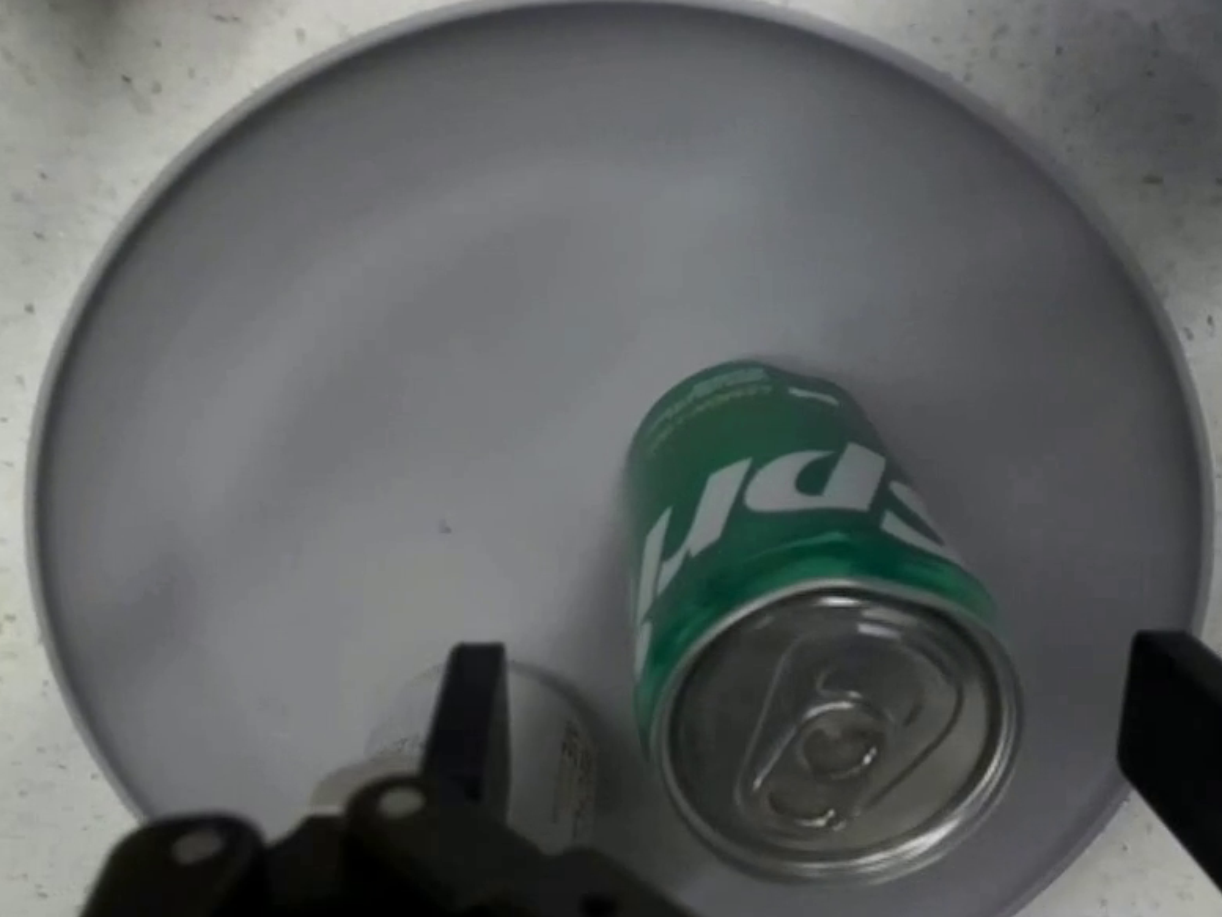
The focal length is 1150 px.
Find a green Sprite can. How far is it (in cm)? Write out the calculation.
Pixel: (823, 694)
Opposite edges: (633, 628), (993, 610)
Size in the image = sqrt((993 - 633)**2 + (628 - 610)**2) = 360 px
Physical size ~ 5.1 cm
Depth = focal length * physical size / size in the image = 1150 * 5.1 / 360 = 16.3 cm
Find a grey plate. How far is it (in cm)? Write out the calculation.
Pixel: (559, 202)
Opposite edges: (69, 329), (1207, 568)
Size in the image = sqrt((1207 - 69)**2 + (568 - 329)**2) = 1163 px
Physical size ~ 25.4 cm
Depth = focal length * physical size / size in the image = 1150 * 25.4 / 1163 = 25.1 cm
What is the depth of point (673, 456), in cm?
21.4
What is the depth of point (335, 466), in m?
0.259
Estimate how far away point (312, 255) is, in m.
0.239
